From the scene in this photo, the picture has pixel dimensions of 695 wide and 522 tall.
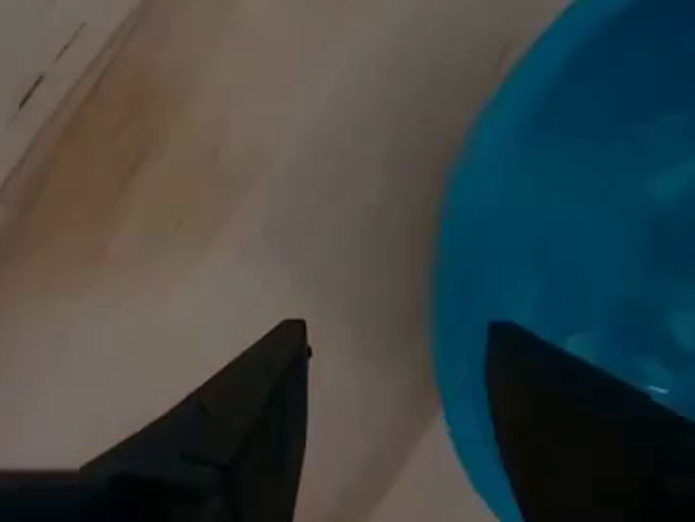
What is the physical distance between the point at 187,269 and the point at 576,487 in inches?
4.59

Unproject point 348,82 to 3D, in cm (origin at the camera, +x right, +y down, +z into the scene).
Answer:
(0.0, -4.9, 16.8)

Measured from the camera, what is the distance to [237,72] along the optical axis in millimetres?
157

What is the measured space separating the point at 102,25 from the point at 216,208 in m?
0.052

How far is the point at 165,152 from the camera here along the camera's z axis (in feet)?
0.510

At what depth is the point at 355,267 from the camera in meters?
0.180

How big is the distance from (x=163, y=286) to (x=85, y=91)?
0.052 metres

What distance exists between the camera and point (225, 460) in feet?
0.205

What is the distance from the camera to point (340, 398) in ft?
0.618

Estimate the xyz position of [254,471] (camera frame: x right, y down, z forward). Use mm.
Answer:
(-10, 23, 69)

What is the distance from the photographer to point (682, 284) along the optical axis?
180mm

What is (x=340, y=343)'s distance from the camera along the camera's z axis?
184 mm

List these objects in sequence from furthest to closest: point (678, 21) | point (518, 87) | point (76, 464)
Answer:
point (76, 464)
point (678, 21)
point (518, 87)

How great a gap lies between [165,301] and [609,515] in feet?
0.409

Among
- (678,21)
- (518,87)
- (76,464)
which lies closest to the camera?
(518,87)

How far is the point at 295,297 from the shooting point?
176 mm

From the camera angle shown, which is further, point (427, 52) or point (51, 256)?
point (427, 52)

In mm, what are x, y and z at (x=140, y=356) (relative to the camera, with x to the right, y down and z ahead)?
(-55, 25, 165)

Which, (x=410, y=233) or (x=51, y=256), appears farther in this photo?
(x=410, y=233)

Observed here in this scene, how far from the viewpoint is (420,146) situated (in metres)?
0.179

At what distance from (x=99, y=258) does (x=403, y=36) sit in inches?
3.98

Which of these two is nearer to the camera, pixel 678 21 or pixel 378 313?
pixel 678 21

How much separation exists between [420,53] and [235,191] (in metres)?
0.066
